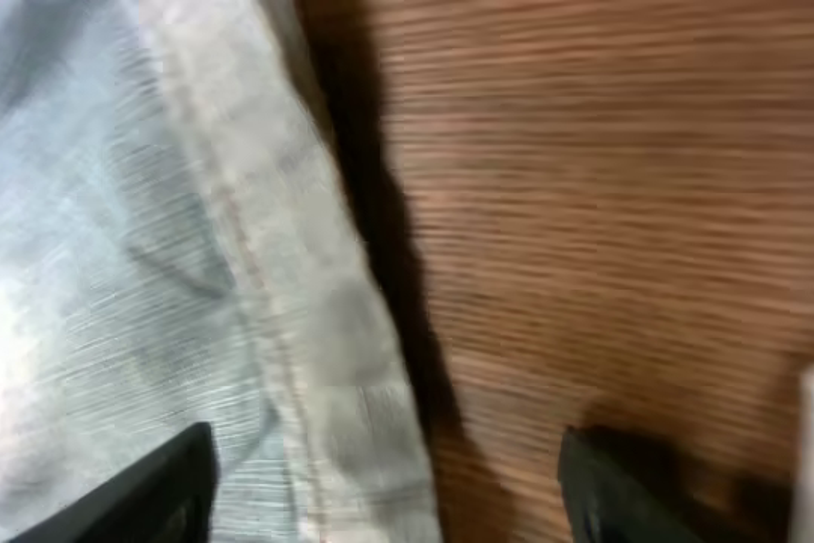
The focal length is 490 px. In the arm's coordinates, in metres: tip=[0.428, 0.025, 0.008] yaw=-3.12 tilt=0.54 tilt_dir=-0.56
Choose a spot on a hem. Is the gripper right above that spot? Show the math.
Hem: at (312, 347)
Spot straight below the gripper: (436, 412)
Error right in the image ~ -0.031 m
Error up in the image ~ 0.013 m
Image right, in the arm's axes = (cos(yaw), sin(yaw)) = (cos(-3.12), sin(-3.12)) = (-1.000, -0.022)
Image up, in the arm's axes = (-sin(yaw), cos(yaw)) = (0.022, -1.000)
Move = error right * image right + error up * image up = -0.031 * (-1.000, -0.022) + 0.013 * (0.022, -1.000) = (0.031, -0.012) m
Target = tip + move = (0.428, 0.025) + (0.031, -0.012) = (0.459, 0.013) m
Distance to move = sqrt(0.031**2 + (-0.012)**2) = 0.033 m
Lined up (within 0.02 m)? 0.033 >= 0.02, so no
